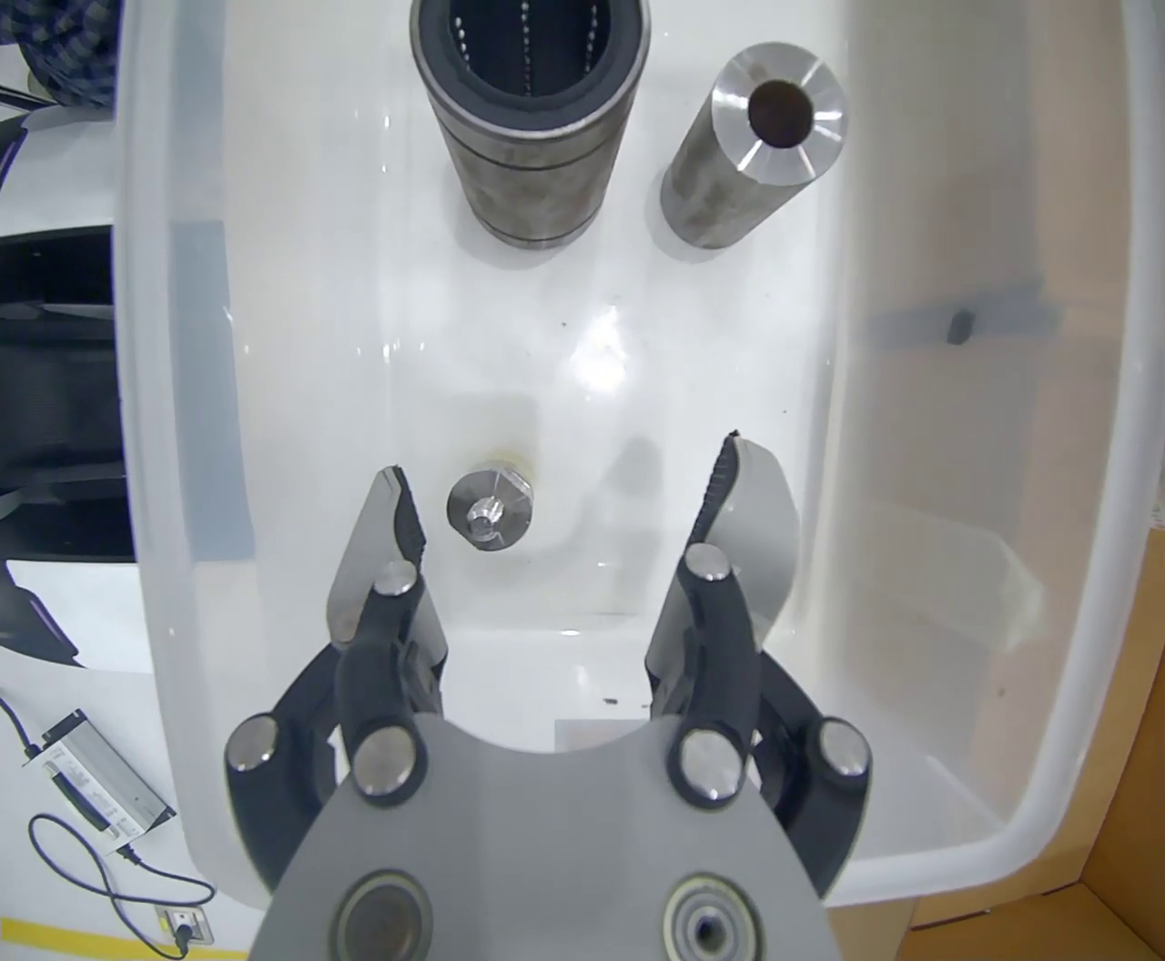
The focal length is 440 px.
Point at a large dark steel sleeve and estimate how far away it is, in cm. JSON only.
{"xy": [766, 131], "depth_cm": 11.2}
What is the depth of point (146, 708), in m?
0.694
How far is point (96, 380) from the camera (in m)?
0.413
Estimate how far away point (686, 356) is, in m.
0.167
